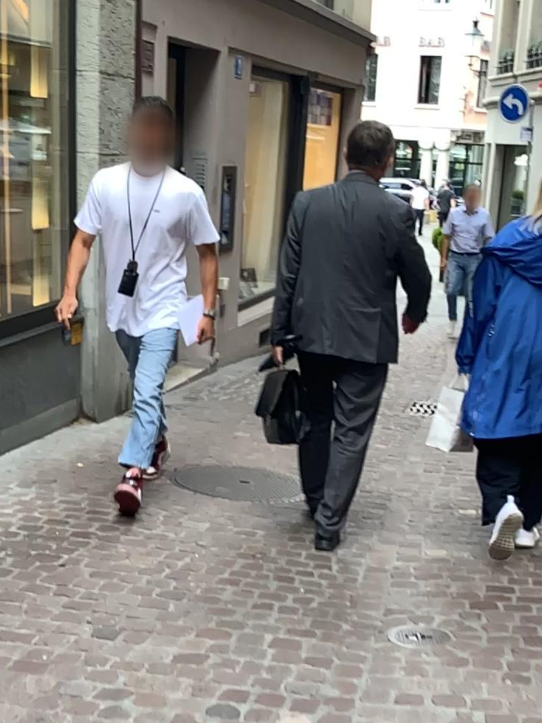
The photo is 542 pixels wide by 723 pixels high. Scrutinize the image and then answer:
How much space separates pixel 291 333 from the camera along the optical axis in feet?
15.5

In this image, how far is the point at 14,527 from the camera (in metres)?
4.56

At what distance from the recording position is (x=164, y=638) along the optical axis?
142 inches

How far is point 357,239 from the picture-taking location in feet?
15.0

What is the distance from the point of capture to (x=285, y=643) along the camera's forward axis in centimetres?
363

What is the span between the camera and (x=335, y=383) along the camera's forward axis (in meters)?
4.66

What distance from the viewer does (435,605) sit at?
4061 millimetres

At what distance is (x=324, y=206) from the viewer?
4.60 metres
